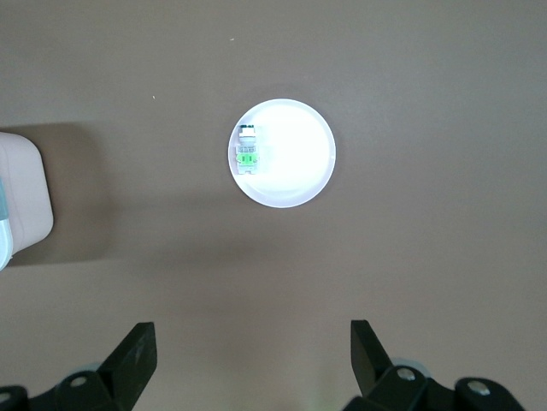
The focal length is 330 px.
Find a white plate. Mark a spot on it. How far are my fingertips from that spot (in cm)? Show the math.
Where the fingertips would meet: at (253, 327), depth: about 16.4 cm
White plate: at (295, 140), depth: about 57.5 cm
Ahead = object depth - fingertip depth = 57.5 - 16.4 = 41.1 cm
Right of the fingertips: about 4.5 cm
Down from the fingertips: about -17.4 cm
Total distance = sqrt(ahead^2 + right^2 + down^2) = sqrt(41.1^2 + 4.5^2 + (-17.4)^2) = 44.9 cm
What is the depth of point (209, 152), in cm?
58.6
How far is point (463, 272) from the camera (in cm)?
61.0
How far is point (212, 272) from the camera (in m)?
0.624
